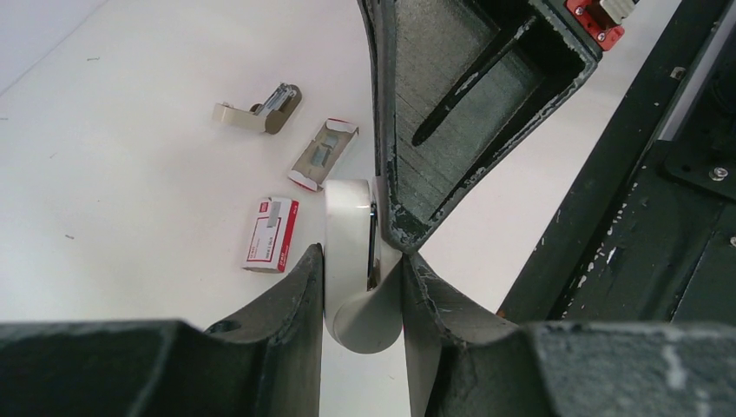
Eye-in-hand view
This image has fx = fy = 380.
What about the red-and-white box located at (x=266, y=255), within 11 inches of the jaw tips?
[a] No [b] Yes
[b] Yes
